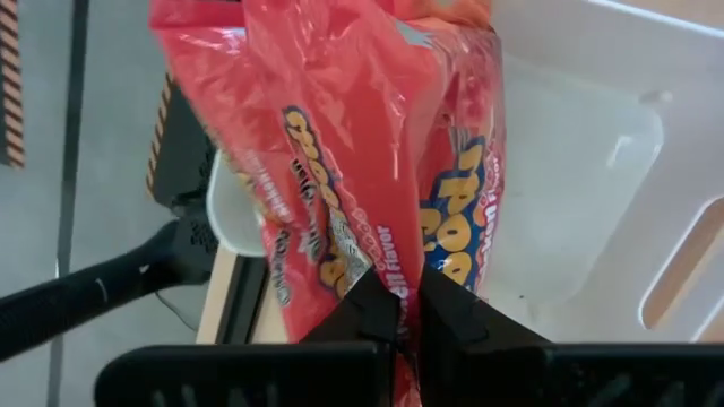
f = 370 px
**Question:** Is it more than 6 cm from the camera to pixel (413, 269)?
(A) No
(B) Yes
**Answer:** (B)

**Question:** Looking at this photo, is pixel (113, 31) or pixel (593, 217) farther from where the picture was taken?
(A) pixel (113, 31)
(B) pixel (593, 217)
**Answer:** (A)

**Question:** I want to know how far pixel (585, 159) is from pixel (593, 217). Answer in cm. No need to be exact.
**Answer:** 3 cm

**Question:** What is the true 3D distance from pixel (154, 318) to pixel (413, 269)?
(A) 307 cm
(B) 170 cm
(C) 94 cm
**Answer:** (B)

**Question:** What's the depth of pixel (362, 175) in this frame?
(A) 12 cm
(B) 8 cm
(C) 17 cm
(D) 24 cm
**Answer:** (B)

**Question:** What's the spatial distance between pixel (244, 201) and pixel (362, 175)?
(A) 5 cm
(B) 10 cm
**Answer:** (B)

